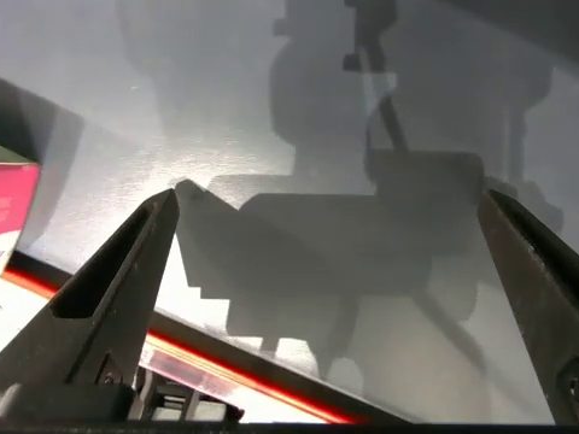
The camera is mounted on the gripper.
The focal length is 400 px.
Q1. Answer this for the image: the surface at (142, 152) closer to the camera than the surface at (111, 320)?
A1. No

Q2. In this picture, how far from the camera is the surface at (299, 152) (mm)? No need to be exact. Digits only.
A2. 142

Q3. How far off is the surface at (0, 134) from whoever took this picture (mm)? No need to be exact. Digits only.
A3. 140

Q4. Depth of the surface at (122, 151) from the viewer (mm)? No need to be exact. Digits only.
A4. 142

